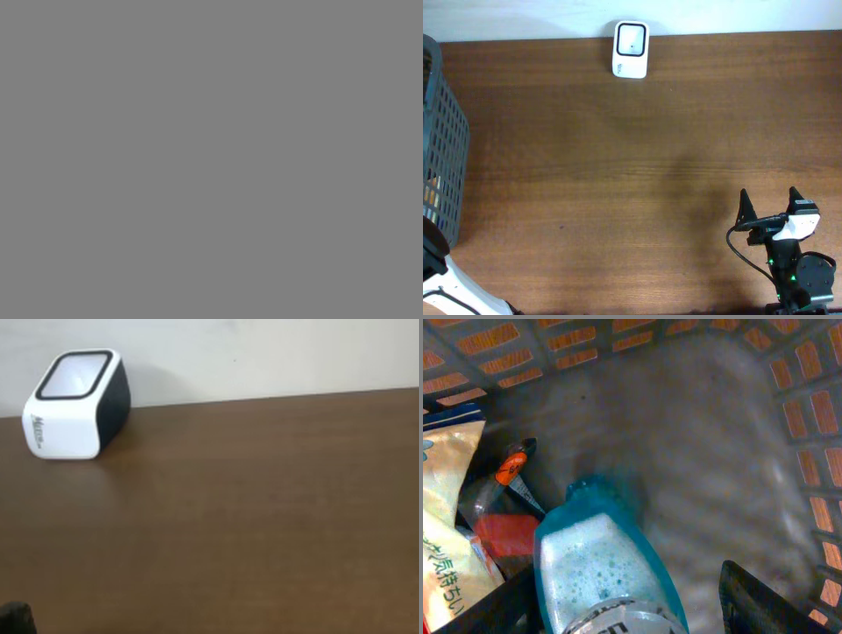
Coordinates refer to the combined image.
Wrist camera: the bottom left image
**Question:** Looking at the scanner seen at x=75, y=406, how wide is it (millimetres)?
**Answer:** The scanner seen at x=75, y=406: about 117 millimetres.

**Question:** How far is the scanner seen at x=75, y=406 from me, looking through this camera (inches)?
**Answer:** About 20.0 inches.

